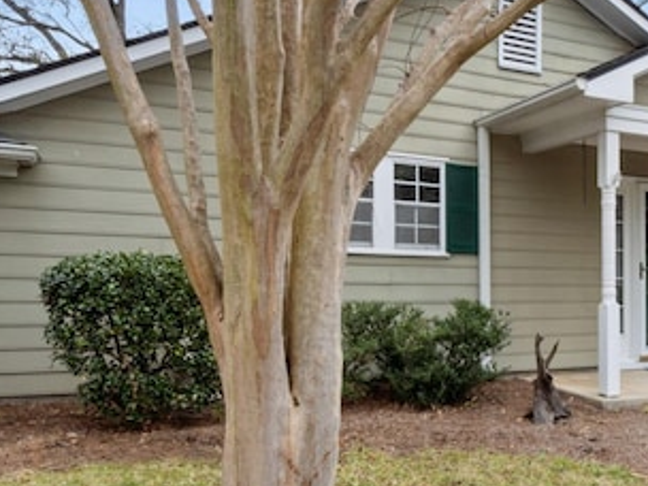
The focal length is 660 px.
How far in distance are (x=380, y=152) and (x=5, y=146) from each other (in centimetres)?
394

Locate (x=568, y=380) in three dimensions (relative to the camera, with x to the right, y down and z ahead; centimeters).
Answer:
(252, 143, 655)

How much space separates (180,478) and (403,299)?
131 inches

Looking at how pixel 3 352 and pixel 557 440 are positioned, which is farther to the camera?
pixel 3 352

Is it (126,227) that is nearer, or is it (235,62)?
(235,62)

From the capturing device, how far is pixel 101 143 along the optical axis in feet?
20.5

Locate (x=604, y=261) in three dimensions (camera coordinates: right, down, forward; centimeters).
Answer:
(253, 17, 564)

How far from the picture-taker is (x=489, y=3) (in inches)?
117

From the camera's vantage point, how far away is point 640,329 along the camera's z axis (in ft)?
23.6

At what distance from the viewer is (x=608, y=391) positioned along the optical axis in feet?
18.2

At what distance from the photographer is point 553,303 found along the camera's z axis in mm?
7116

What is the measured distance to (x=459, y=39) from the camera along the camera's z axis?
269cm

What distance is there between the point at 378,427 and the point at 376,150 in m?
3.00

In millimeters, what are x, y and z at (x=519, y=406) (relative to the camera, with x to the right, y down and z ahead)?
(1731, 1446, 5692)

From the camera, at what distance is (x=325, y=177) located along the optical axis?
102 inches

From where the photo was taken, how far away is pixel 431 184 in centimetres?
691

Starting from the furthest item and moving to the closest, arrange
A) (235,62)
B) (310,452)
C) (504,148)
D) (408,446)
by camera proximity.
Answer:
(504,148) > (408,446) > (310,452) > (235,62)

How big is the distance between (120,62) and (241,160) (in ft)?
2.62

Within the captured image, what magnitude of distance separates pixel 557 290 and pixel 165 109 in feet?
14.7

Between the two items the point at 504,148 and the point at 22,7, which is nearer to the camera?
the point at 504,148

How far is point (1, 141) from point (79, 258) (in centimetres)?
124

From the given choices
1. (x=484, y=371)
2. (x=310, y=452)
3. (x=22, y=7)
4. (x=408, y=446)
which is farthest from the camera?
(x=22, y=7)

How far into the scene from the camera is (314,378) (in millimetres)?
2553
